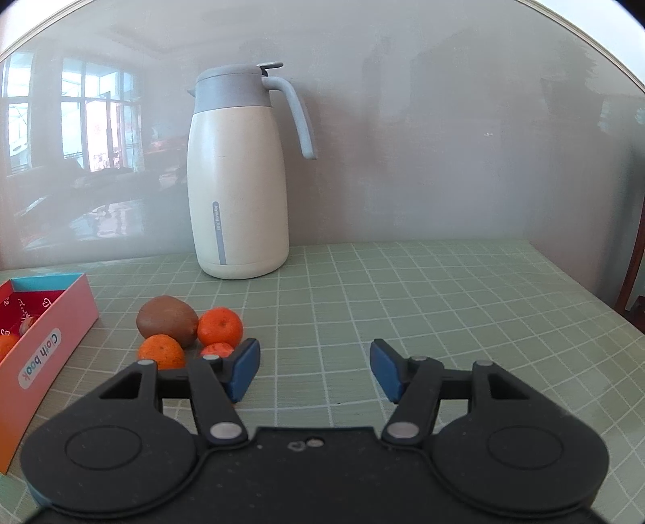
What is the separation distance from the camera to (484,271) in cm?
37.5

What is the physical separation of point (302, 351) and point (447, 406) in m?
0.13

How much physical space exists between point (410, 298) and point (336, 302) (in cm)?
8.2

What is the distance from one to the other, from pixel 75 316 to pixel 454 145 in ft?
1.92

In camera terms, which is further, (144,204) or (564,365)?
(144,204)

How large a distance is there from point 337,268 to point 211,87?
0.28m

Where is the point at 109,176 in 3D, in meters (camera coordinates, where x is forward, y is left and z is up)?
(0.414, 0.359, 0.170)

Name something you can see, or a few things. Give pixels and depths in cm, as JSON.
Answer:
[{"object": "kiwi", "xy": [167, 321], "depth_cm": 22.4}, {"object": "table", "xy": [444, 302], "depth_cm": 30.9}]

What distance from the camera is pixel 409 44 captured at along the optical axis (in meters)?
0.36

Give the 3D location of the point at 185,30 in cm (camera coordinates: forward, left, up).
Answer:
(32.5, 20.7, 38.6)

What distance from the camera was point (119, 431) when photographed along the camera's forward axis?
4.8 cm

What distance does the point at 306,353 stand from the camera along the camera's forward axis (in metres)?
0.25

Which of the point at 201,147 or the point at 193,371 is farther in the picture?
the point at 201,147

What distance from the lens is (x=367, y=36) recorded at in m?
0.35

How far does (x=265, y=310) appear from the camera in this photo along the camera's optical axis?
304 mm

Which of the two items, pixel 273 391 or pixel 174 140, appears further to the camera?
pixel 174 140

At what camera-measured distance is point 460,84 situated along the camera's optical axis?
0.39 metres

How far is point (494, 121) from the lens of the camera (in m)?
0.42
